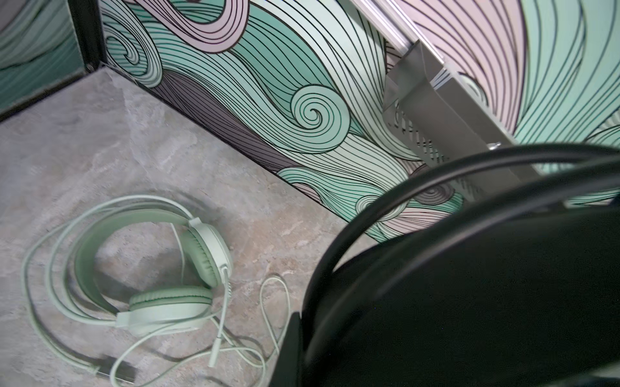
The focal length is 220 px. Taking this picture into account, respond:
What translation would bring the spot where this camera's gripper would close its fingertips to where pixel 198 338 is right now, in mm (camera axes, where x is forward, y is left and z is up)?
(259, 173, -161)

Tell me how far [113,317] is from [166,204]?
6.96 inches

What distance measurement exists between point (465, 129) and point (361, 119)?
226 mm

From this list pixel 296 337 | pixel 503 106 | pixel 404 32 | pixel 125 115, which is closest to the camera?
pixel 296 337

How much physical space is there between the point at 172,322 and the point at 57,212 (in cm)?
24.8

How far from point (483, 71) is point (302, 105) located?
0.998 feet

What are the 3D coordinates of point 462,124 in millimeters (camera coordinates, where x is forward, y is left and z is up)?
(238, -172, 76)

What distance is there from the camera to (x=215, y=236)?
0.339 m

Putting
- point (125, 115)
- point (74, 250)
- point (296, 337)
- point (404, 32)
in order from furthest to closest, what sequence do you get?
1. point (125, 115)
2. point (74, 250)
3. point (404, 32)
4. point (296, 337)

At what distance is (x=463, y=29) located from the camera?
30.4 centimetres

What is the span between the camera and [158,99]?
1.714ft

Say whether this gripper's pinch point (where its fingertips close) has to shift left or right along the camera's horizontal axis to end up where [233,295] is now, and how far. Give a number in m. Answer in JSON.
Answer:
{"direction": "left", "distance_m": 0.133}

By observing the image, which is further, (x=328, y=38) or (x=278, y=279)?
(x=278, y=279)

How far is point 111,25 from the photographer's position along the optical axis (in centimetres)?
42.6

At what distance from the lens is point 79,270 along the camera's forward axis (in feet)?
0.934

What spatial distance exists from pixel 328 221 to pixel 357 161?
0.179 meters

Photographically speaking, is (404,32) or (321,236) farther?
(321,236)

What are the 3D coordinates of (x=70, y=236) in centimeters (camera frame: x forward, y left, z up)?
(32.5, 35.1, -5.2)

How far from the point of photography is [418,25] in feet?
1.027

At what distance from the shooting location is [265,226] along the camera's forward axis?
1.643 ft

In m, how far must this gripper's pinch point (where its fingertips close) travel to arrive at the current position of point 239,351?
0.343

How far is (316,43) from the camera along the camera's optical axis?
0.366 meters

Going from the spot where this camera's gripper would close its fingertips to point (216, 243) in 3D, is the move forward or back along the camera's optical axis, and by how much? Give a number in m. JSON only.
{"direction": "forward", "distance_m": 0.239}

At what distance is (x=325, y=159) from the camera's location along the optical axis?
537mm

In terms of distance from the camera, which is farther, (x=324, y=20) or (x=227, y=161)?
(x=227, y=161)

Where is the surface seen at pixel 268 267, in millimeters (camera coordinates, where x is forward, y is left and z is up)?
(462, 79, -137)

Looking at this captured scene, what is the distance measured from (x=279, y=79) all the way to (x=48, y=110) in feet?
1.320
